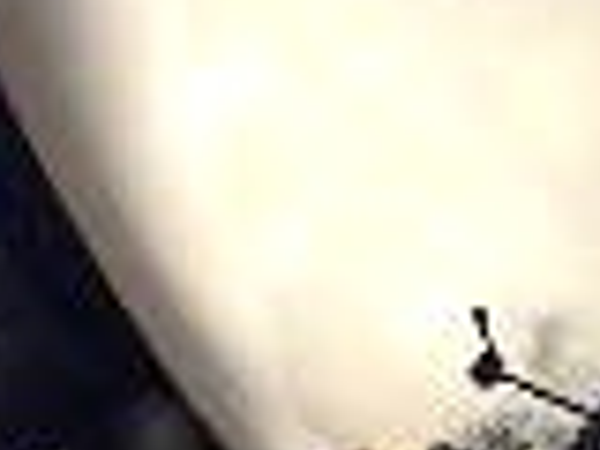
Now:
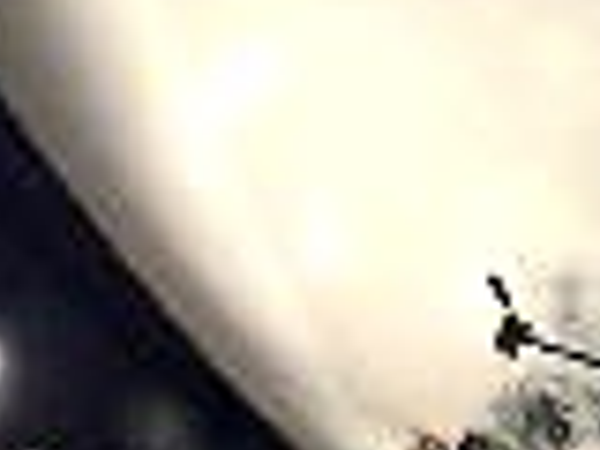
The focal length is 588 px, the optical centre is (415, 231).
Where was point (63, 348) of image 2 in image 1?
[9, 322]
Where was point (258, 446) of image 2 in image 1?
[194, 448]
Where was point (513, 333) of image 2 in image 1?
[490, 366]
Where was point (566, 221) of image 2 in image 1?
[550, 267]
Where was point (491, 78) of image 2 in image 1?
[512, 120]
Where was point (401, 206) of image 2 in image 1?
[393, 229]
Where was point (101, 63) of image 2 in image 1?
[102, 42]
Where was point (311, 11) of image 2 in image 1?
[340, 26]
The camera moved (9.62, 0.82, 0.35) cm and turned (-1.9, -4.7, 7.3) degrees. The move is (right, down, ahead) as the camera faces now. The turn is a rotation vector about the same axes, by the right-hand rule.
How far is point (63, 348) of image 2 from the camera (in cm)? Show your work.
Same point in image 1: (9, 322)
Lens distortion: too large to triangulate
Estimated depth ≈ 334.9 cm
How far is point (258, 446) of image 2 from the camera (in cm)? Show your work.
Same point in image 1: (194, 448)
Lens distortion: too large to triangulate
Estimated depth ≈ 523.0 cm
